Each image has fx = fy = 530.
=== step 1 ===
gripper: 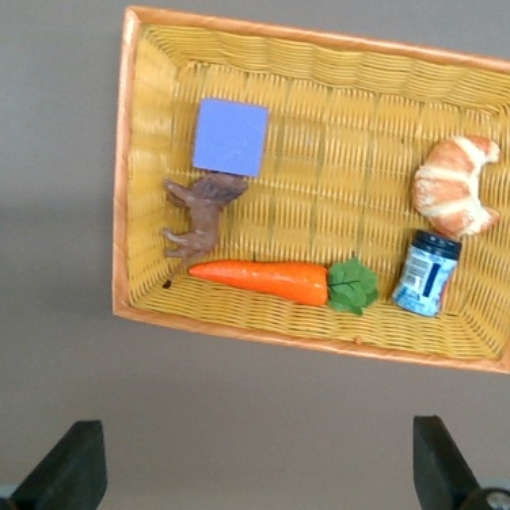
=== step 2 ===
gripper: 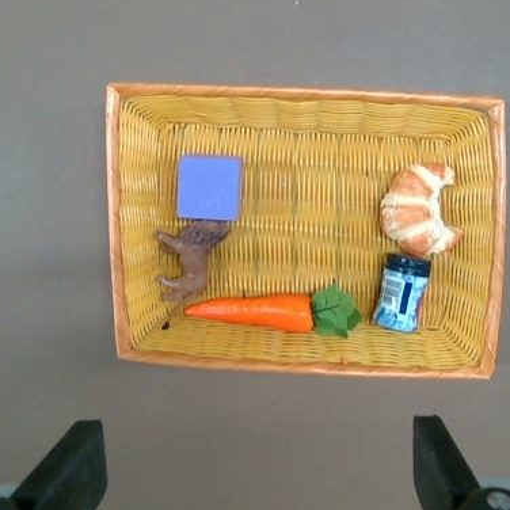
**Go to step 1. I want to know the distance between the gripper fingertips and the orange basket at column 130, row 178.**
The fingertips are 0.363m from the orange basket at column 130, row 178.

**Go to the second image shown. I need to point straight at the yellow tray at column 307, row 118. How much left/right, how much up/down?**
Shift 0.026m right and 0.134m up.

